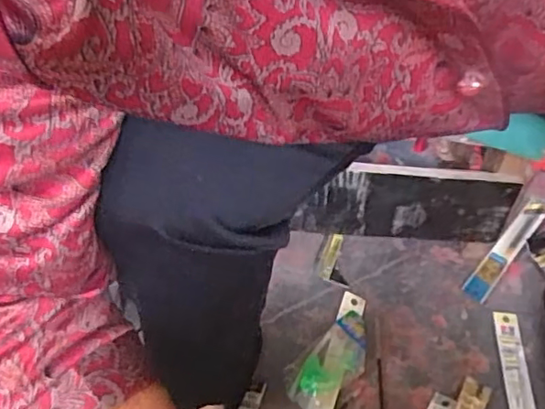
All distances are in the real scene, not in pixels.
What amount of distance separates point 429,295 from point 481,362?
0.086 m

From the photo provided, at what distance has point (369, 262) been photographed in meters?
0.705

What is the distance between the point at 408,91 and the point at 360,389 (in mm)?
435

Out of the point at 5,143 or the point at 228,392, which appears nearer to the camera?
the point at 5,143

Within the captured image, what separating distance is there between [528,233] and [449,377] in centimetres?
21.1

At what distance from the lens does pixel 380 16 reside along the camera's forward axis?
0.222 m

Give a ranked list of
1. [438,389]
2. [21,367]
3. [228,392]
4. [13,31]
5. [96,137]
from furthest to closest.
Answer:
[438,389] > [228,392] > [21,367] > [96,137] > [13,31]

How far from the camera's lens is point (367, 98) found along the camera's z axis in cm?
24.2

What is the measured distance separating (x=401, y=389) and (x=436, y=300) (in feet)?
0.364

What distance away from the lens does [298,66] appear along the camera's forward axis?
0.689 ft

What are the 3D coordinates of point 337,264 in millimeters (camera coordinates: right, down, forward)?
(77, 71, 697)

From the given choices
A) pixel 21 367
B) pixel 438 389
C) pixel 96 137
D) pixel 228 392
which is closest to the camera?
pixel 96 137

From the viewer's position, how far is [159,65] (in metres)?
0.188

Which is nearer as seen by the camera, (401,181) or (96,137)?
(96,137)

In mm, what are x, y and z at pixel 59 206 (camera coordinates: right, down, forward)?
(-89, 1, 236)

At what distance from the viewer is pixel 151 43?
182mm

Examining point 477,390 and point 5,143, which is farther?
point 477,390

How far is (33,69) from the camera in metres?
0.168

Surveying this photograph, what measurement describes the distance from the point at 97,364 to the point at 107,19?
0.184m

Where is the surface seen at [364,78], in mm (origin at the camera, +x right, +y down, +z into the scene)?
(37, -52, 232)

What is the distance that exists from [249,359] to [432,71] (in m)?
0.390

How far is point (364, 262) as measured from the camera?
0.705 meters

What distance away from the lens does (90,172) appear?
23.2 centimetres
